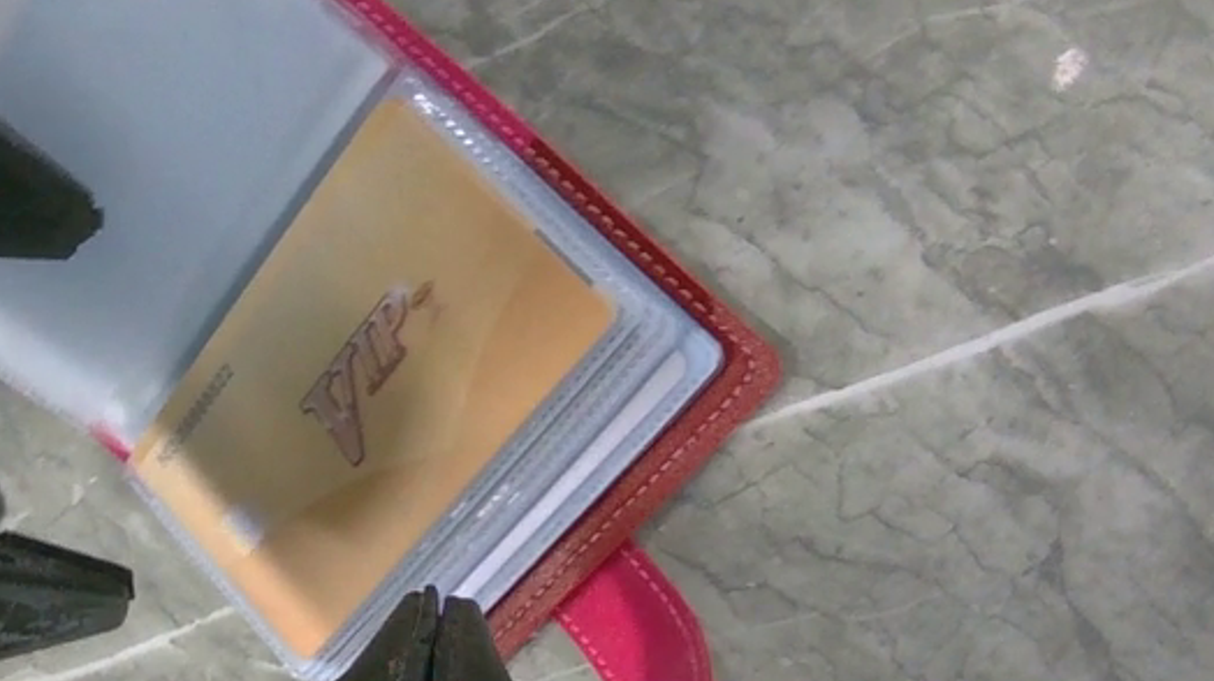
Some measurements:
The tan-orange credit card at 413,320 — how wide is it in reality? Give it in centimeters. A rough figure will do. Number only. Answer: 5
